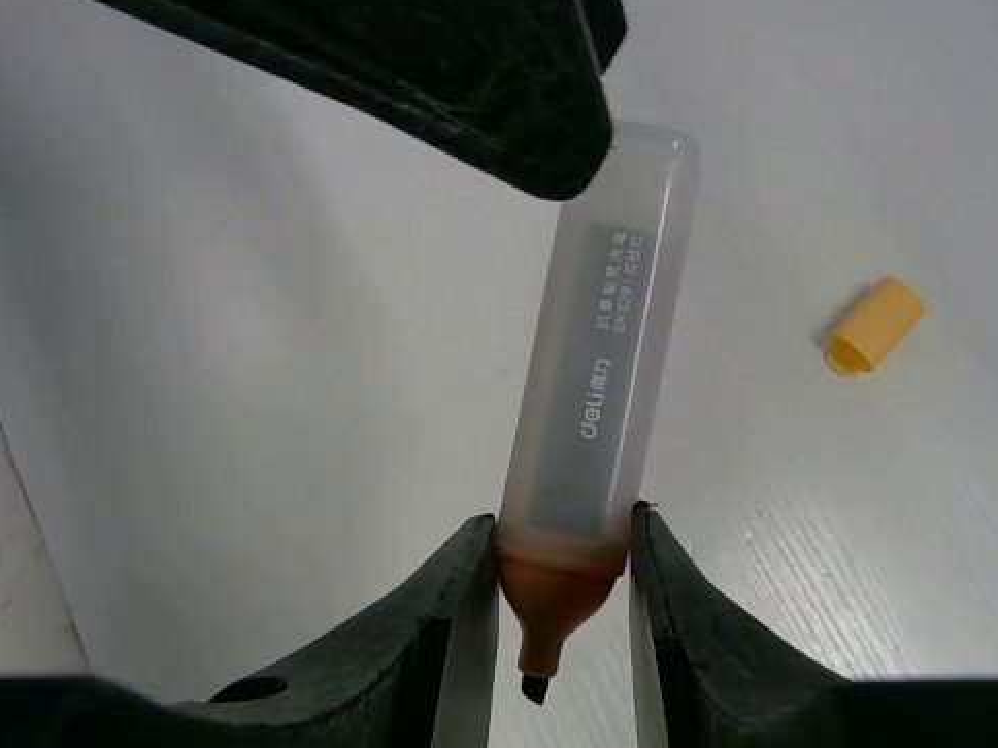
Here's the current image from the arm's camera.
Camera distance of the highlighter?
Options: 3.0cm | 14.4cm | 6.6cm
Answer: 14.4cm
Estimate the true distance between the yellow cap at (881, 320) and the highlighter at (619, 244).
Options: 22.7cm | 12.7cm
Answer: 22.7cm
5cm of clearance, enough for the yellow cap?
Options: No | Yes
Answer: Yes
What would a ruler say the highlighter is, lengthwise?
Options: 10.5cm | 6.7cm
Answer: 10.5cm
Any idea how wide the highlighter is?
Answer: 2.3cm
